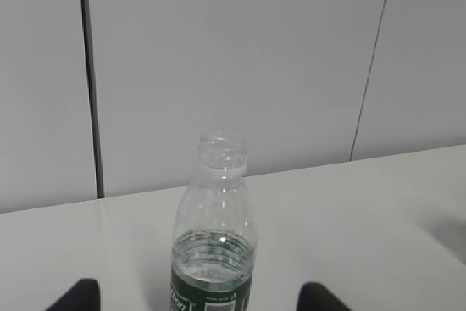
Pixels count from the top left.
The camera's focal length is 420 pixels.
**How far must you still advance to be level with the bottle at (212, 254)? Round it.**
About 0.14 m.

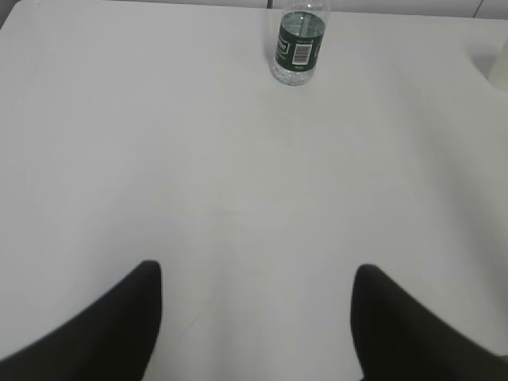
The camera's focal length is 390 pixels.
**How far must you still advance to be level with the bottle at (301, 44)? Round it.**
About 0.42 m.

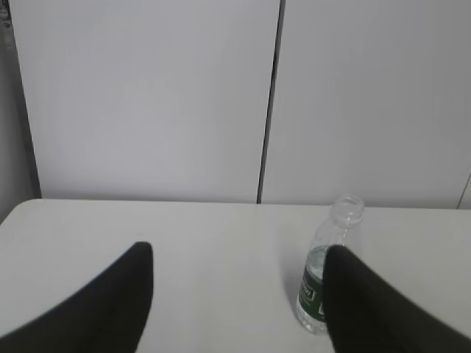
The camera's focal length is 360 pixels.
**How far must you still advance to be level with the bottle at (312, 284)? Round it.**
About 0.22 m.

